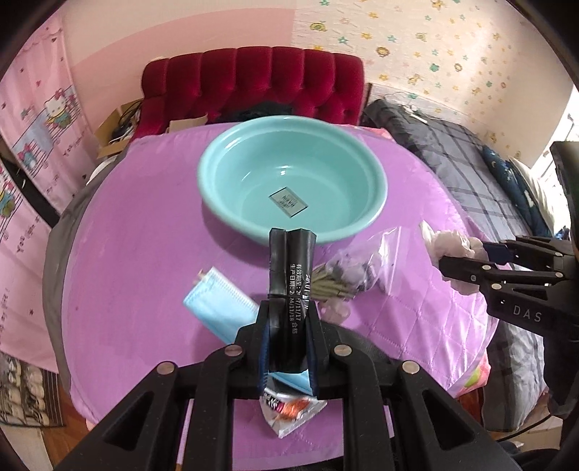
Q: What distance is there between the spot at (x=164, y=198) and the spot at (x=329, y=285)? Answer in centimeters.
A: 32.3 cm.
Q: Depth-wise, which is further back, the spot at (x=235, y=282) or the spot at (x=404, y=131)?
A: The spot at (x=404, y=131).
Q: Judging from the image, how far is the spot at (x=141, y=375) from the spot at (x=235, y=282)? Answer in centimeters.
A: 19.4 cm.
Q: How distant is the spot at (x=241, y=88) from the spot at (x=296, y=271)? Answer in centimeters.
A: 118.9 cm.
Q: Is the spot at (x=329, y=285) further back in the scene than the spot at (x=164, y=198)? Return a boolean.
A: False
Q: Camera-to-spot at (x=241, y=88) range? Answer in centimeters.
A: 91.6 cm.
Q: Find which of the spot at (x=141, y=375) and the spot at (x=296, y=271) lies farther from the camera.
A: The spot at (x=141, y=375).
